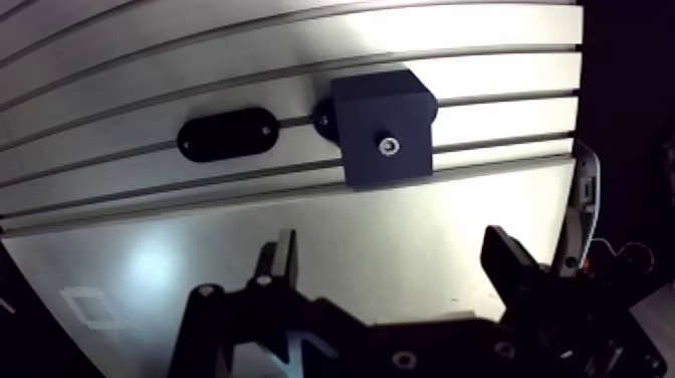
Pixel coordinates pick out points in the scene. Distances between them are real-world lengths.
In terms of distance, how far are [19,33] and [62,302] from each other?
0.416m

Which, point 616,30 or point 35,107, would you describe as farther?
point 616,30

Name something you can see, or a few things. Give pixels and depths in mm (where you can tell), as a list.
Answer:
- shiny ring (387, 147)
- dark block (384, 110): 287 mm
- table (521, 31): 310 mm

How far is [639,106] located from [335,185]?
66.12 inches

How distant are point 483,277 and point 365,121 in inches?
11.68

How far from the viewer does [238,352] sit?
1.818ft

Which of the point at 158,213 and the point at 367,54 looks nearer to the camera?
the point at 367,54

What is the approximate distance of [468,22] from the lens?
309 mm

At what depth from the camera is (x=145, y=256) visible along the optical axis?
0.445m

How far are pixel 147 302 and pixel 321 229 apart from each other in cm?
28.2

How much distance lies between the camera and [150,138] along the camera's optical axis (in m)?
0.372

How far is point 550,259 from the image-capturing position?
1.473 feet

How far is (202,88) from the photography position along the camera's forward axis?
35.3cm

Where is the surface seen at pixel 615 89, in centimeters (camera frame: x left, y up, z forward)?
(-122.2, 43.1, 122.7)

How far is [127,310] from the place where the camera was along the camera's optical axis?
50.3 cm

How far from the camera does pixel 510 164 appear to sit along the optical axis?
385 millimetres

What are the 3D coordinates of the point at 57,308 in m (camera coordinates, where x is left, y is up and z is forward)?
(0.443, -0.192, 0.511)

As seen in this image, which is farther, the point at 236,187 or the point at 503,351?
the point at 236,187
